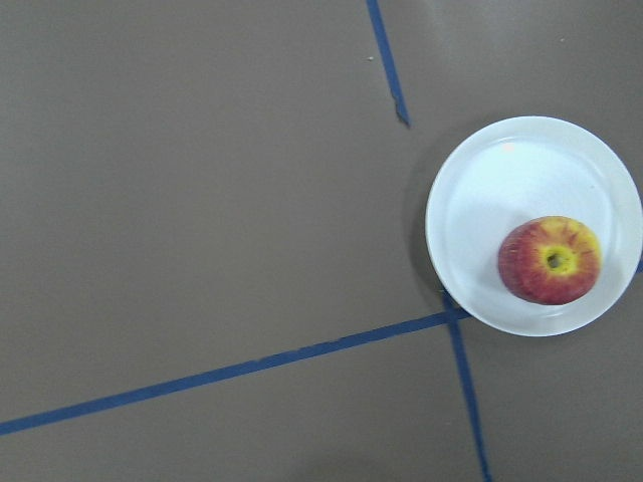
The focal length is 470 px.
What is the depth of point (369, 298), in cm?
39.7
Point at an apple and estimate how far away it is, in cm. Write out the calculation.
Location: (550, 256)
Edge pixels: (549, 216), (549, 304)
Size in pixels = 304 - 216 = 88 px
Real size ≈ 7.2 cm
Distance from the camera = focal length · real size / size in pixels = 470 · 7.2 / 88 = 38.5 cm
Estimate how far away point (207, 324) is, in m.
0.389
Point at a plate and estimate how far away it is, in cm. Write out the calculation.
Location: (523, 170)
Edge pixels: (534, 116), (534, 335)
Size in pixels = 335 - 116 = 219 px
Real size ≈ 18.6 cm
Distance from the camera = focal length · real size / size in pixels = 470 · 18.6 / 219 = 39.9 cm
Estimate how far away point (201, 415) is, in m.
0.383
